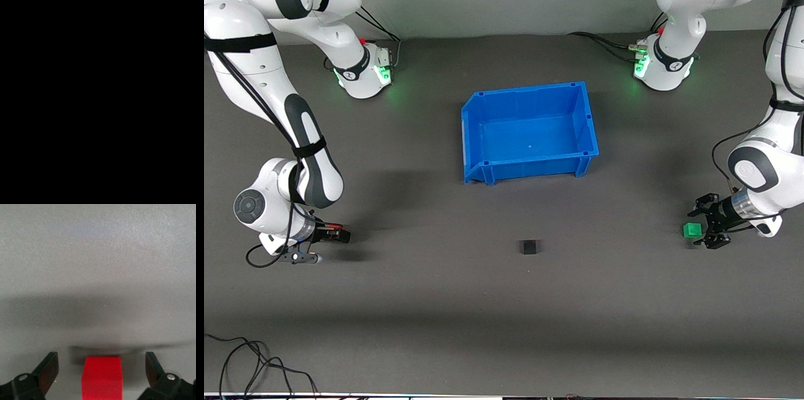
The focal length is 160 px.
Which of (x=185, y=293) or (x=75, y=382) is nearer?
(x=185, y=293)

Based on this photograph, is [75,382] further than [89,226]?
Yes

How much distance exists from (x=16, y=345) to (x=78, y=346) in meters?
0.063

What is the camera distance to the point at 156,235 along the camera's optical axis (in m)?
0.141

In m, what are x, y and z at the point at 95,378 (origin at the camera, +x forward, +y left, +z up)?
(0.127, 0.002, -0.062)

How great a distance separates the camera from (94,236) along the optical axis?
5.65 inches

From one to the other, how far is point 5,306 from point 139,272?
0.437 ft

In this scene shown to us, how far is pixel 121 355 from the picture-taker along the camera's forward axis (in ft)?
0.532

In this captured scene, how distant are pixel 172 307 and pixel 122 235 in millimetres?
84

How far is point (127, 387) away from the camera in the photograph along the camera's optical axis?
0.169 metres

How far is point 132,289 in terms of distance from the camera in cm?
15.0

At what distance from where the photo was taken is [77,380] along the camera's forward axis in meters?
0.169

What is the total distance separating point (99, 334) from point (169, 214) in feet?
0.425

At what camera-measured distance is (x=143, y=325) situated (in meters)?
0.156

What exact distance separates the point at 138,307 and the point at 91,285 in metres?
0.050

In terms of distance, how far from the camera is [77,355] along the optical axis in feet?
0.539

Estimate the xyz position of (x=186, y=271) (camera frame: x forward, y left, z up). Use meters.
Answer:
(0.145, -0.084, 0.029)

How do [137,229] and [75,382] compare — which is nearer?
[137,229]

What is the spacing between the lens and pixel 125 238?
14.2 centimetres

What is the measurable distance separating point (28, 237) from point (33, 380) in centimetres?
11.9

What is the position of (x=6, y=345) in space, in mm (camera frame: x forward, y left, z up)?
(166, 93, -44)
